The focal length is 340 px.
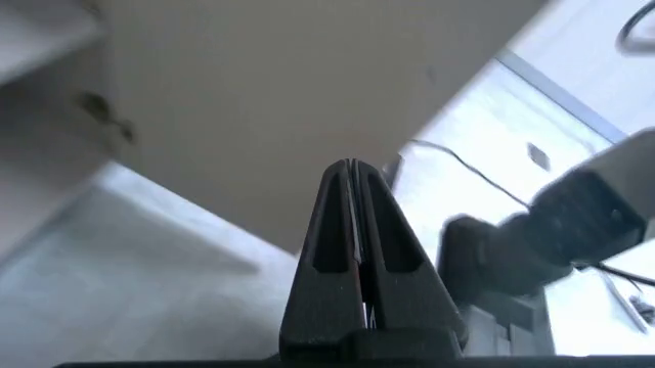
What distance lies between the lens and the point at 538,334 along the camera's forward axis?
357 mm

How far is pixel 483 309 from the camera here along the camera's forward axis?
0.354 metres
